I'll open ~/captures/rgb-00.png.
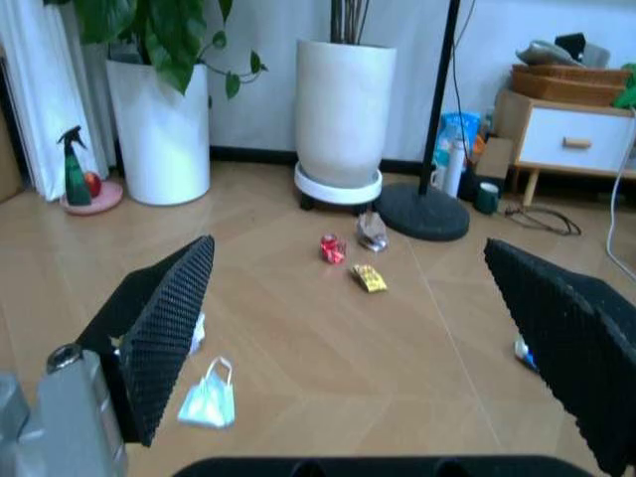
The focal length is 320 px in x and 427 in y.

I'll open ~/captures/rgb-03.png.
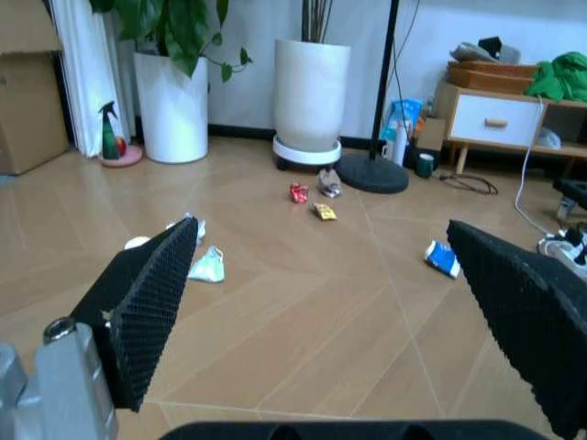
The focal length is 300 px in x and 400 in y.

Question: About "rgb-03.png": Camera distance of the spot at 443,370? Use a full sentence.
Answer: Judging by eye, the spot at 443,370 is 73.0 cm from the camera.

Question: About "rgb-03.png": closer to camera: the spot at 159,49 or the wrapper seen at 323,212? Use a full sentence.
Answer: Between the spot at 159,49 and the wrapper seen at 323,212, the lens is nearest to the wrapper seen at 323,212.

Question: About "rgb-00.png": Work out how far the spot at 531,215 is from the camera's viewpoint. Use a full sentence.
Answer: The image puts the spot at 531,215 at a depth of 153.7 cm.

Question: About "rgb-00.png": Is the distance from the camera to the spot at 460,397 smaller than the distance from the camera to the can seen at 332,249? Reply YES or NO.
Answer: YES

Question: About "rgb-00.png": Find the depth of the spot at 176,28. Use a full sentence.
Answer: Looking through the camera, the spot at 176,28 is about 104.8 cm away.

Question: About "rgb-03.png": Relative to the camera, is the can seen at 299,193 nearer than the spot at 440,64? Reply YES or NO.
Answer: YES

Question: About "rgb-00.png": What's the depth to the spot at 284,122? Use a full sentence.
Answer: The spot at 284,122 appears at a camera distance of 175.0 cm.

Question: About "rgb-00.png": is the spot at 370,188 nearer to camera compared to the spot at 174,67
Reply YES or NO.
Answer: NO

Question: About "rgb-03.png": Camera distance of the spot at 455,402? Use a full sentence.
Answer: The depth of the spot at 455,402 is 66.7 cm.

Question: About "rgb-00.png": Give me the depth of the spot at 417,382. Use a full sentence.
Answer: Judging by eye, the spot at 417,382 is 75.2 cm from the camera.

